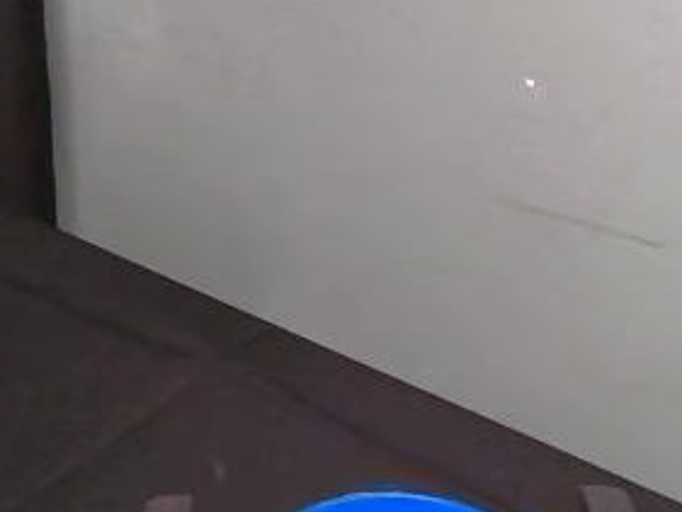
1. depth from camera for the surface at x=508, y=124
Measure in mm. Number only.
654
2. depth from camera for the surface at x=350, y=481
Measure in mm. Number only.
350
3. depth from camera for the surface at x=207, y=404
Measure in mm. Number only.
385
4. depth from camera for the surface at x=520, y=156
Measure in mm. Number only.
658
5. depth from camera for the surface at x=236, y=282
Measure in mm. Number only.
863
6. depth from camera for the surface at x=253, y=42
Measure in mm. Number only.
750
